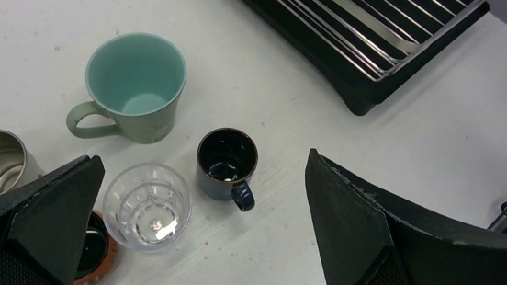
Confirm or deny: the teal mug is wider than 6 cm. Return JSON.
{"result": true}
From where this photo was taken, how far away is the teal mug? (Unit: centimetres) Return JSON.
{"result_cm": 43.9}
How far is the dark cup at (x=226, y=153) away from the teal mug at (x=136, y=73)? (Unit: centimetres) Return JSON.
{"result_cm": 14.8}
